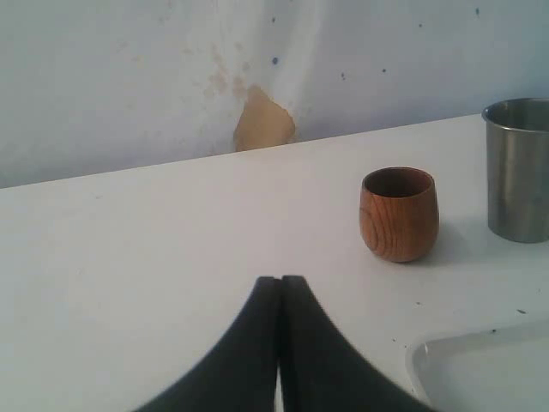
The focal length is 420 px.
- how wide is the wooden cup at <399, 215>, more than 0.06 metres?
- Yes
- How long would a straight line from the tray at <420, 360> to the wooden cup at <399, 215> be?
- 0.121 metres
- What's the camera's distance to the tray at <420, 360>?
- 0.312 metres
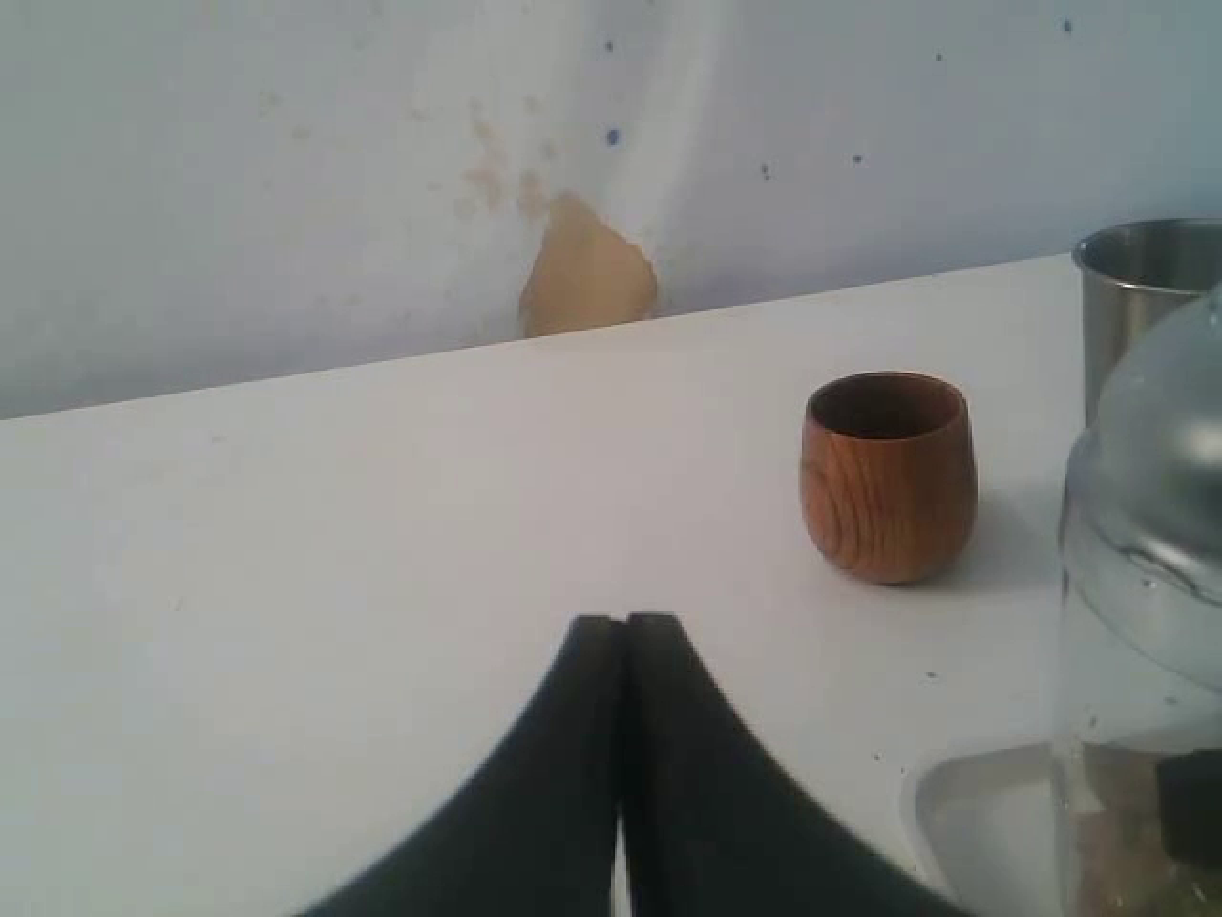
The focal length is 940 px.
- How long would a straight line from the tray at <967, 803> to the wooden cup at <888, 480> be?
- 0.121 metres
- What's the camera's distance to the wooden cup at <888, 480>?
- 0.378 metres
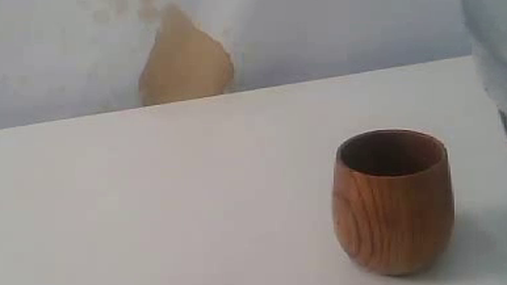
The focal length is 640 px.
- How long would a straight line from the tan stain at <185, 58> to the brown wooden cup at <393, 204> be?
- 0.417 metres
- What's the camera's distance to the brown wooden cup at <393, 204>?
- 0.378 metres
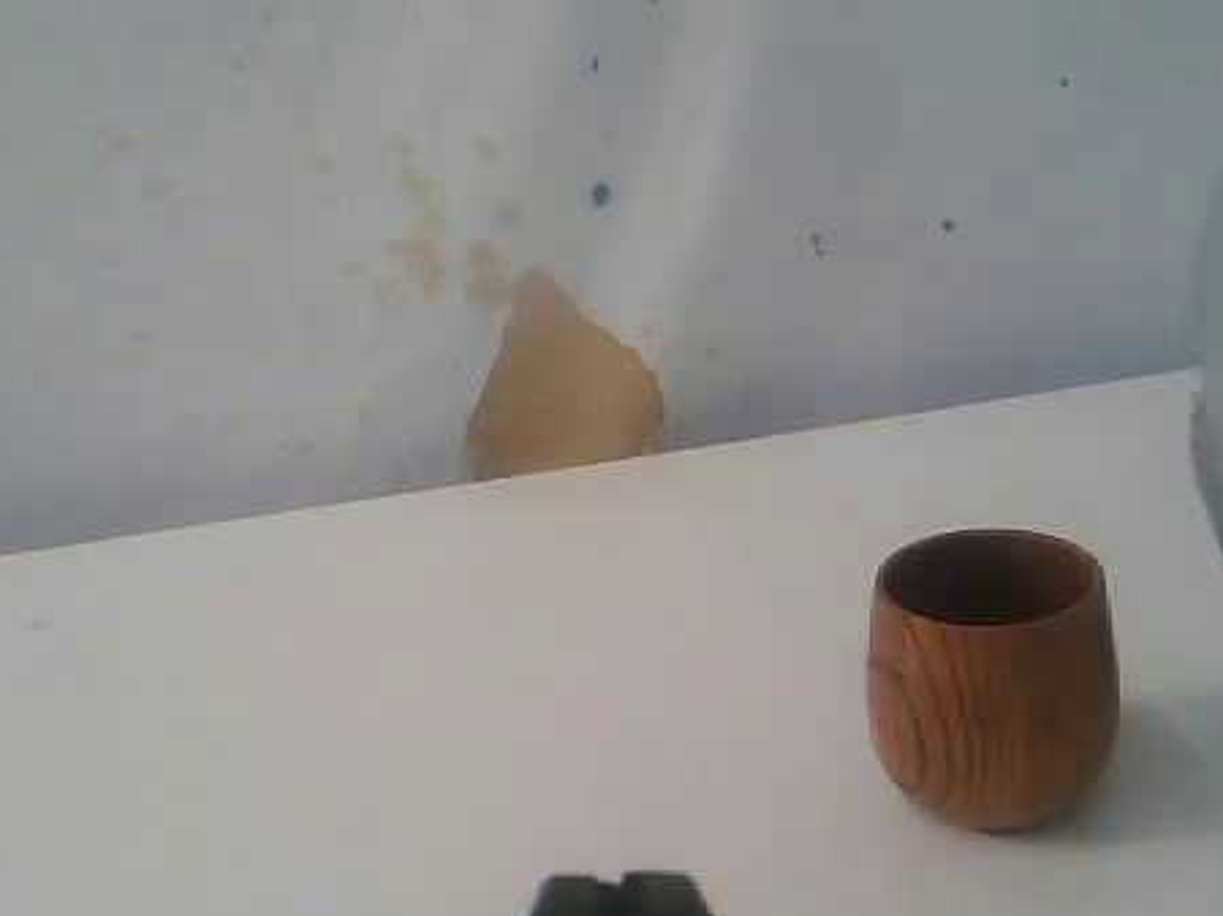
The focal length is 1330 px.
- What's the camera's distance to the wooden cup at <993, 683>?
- 0.378 metres
